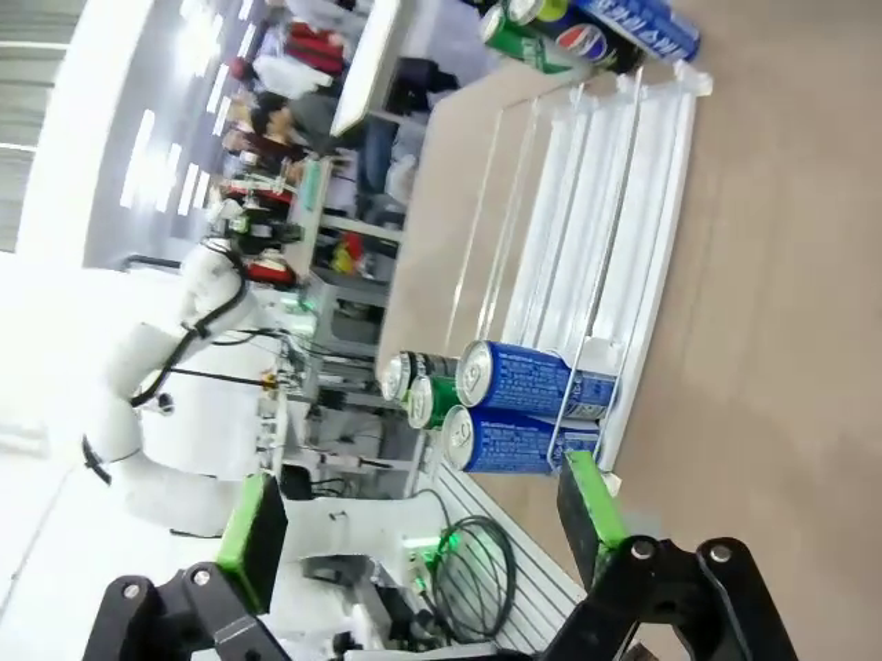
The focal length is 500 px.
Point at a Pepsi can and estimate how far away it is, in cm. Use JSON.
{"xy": [565, 24], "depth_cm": 39.5}
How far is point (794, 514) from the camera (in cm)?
24.9
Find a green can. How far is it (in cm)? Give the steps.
Location: (433, 398)
Opposite edges: (434, 376), (434, 428)
Apparent span = 428 - 376 = 52 px
Actual span ~ 4.6 cm
Depth = focal length * actual span / apparent span = 500 * 4.6 / 52 = 44.2 cm
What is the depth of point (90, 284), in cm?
328.1
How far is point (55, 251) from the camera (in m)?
3.070
